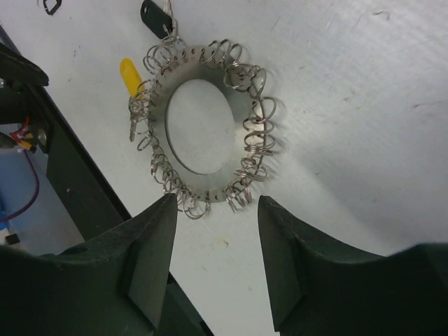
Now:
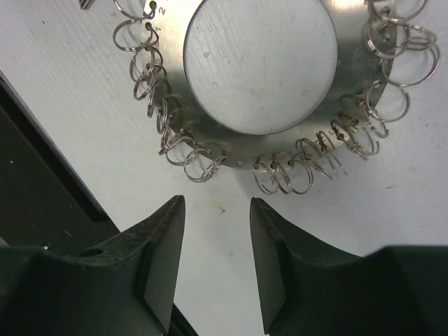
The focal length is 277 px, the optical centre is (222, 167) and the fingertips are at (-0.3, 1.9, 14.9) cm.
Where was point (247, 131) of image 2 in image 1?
[212, 171]
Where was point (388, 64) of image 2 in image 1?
[252, 87]
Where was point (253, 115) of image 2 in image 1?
[210, 159]
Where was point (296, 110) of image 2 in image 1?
[228, 143]
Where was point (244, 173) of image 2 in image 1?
[224, 204]
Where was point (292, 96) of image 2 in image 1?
[222, 136]
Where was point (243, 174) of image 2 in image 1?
[223, 205]
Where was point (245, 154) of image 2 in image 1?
[217, 189]
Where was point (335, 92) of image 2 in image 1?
[239, 121]
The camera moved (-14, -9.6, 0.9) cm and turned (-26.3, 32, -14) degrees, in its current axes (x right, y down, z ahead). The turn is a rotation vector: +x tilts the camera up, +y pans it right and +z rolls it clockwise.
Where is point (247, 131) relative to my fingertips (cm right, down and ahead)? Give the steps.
Match in image 1: (212, 171)
Lens distortion: small
Corrected for the turn = (212, 171) rotated by (26.3, -32, 14) degrees = (39, -11)
Disparity in x = 39 - 247 = -208 px
Pixels from centre = 39 - 222 = -183 px
Depth = (focal length * move right - pixels from centre * move ahead) / disparity = (277 * (-14) - (-183) * 0.9) / (-208) = (-3878 - (-164.7)) / (-208) = -3713.3 / (-208) = 17.9 cm
Right of the camera = (x - centre x) * depth / focal length = (247 - 222) * 17.9 / 277 = 1.6 cm
Down from the camera = (y - centre y) * depth / focal length = (131 - 167) * 17.9 / 277 = -2.3 cm
Offset = (right, down, depth) - fingertips = (1.6, -2.3, 17.9) - (-0.3, 1.9, 14.9) = (1.9, -4.2, 3.0) cm
Would the fingertips close on that exact spot? no
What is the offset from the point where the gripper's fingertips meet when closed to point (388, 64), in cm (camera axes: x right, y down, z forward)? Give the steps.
Match in image 1: (252, 87)
Lens distortion: small
Corrected for the turn = (252, 87) rotated by (26.3, -32, 14) degrees = (119, -114)
Disparity in x = 119 - 388 = -269 px
Pixels from centre = 119 - 222 = -103 px
Depth = (focal length * move right - pixels from centre * move ahead) / disparity = (277 * (-14) - (-103) * 0.9) / (-269) = (-3878 - (-92.7)) / (-269) = -3785.3 / (-269) = 14.1 cm
Right of the camera: about 8.6 cm
Down from the camera: about -5.3 cm
Offset = (right, down, depth) - fingertips = (8.6, -5.3, 14.1) - (-0.3, 1.9, 14.9) = (8.9, -7.2, -0.8) cm
Would the fingertips close on that exact spot? no
